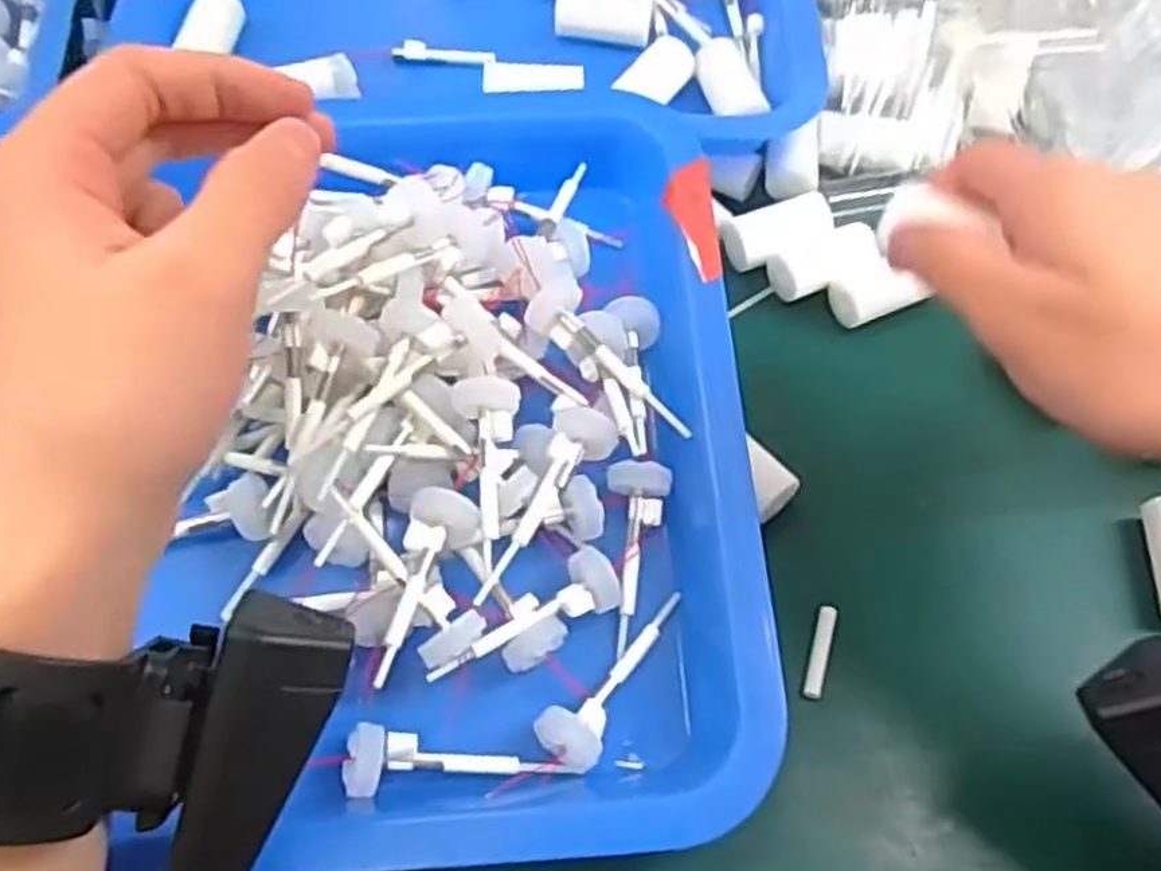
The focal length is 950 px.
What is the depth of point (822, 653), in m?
0.304
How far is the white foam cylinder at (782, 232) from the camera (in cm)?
37.7
